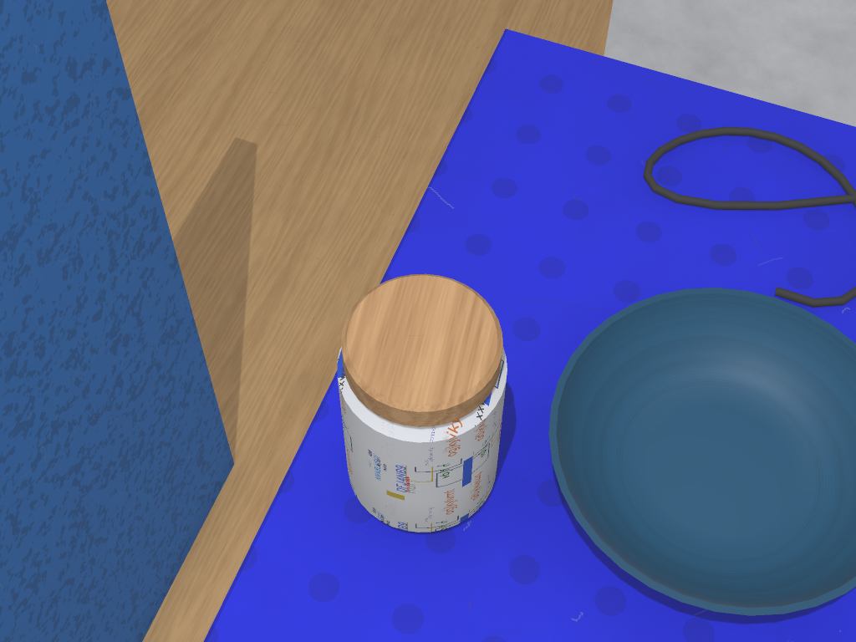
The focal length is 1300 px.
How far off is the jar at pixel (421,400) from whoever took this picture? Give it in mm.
Estimated at 444 millimetres.
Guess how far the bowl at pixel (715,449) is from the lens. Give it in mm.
Approximately 548 millimetres.
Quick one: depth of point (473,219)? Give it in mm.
Close to 617 millimetres.
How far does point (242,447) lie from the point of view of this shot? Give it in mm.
Depth: 1372 millimetres.
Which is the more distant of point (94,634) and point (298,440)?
The more distant is point (298,440).
